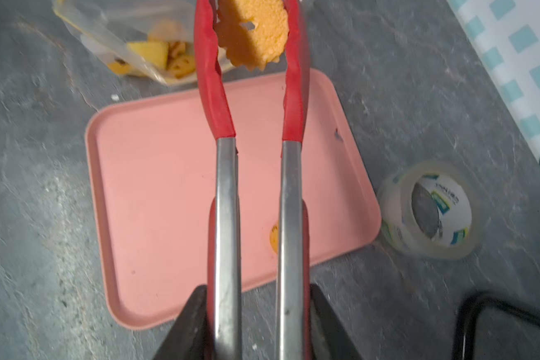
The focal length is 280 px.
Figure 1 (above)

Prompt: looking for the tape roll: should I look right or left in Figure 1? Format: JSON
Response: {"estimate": "right"}

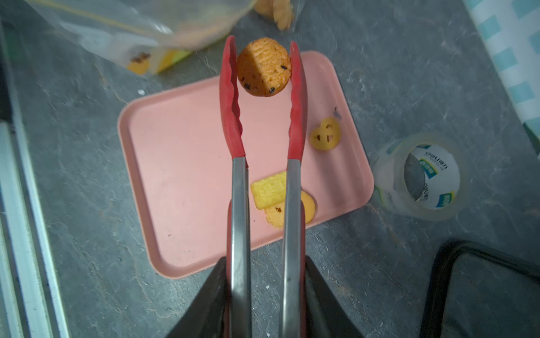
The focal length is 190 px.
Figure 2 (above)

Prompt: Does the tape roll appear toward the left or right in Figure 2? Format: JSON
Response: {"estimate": "right"}

